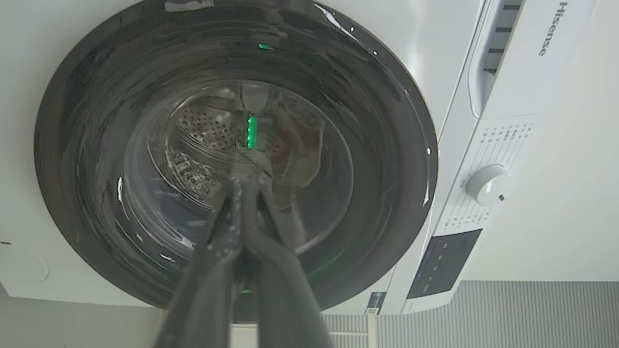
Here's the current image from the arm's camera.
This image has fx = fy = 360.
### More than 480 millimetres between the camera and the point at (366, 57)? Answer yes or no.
no

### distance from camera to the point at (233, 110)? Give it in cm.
45.6 centimetres

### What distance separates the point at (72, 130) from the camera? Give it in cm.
38.4 centimetres

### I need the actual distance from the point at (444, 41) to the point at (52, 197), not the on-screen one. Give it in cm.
50.5 centimetres

